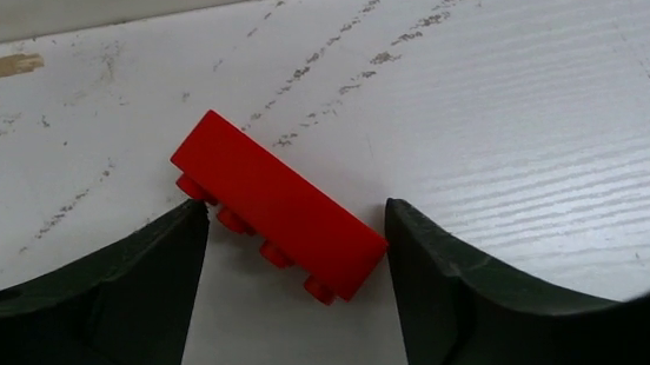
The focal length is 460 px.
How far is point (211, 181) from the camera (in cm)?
13.6
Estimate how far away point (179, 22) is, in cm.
17.3
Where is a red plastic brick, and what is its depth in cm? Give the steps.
Position in the image: (266, 199)
Edge pixels: (182, 142), (364, 278)
Span in pixels = sqrt((364 - 182)^2 + (278 - 142)^2) = 227 px
Actual span: about 6.7 cm
Distance from the camera = focal length * actual span / span in pixels = 460 * 6.7 / 227 = 13.6 cm
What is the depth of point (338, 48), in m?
0.17
